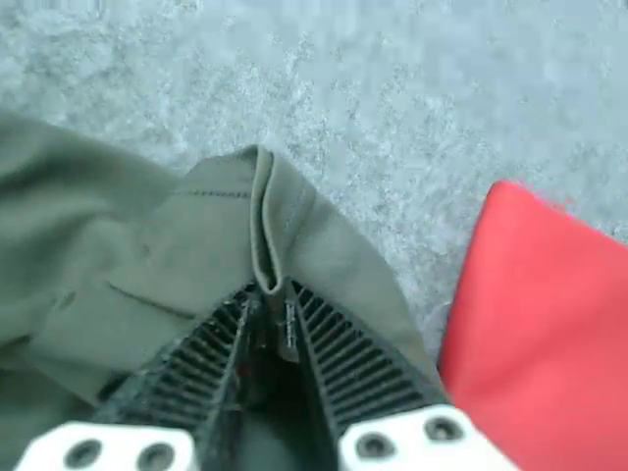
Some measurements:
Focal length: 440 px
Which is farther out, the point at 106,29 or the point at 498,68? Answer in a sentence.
Of the point at 106,29 and the point at 498,68, the one farther from the camera is the point at 498,68.
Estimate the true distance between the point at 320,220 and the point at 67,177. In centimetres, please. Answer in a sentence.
The direct distance between the point at 320,220 and the point at 67,177 works out to 8.9 centimeters.
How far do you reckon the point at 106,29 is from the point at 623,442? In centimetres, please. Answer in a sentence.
The distance separating the point at 106,29 and the point at 623,442 is roughly 28.0 centimeters.
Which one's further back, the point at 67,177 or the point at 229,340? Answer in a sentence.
Of the point at 67,177 and the point at 229,340, the more distant from the viewpoint is the point at 67,177.
